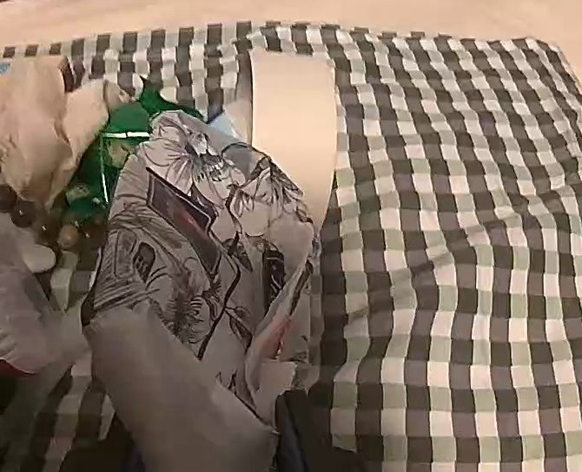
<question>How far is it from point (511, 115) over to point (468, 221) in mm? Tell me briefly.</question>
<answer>Taking depth into account, point (511, 115) and point (468, 221) are 88 mm apart.</answer>
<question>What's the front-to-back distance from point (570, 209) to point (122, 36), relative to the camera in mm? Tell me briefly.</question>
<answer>Seen from the camera, point (122, 36) lies further off than point (570, 209) by about 90 mm.</answer>
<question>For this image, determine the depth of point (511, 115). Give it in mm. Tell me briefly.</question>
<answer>Point (511, 115) has a depth from the camera of 285 mm.</answer>
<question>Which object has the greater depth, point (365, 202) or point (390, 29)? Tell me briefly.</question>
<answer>As for point (365, 202) and point (390, 29), the farther away is point (390, 29).</answer>
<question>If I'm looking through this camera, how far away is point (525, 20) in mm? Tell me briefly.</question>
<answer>The depth of point (525, 20) is 375 mm.</answer>
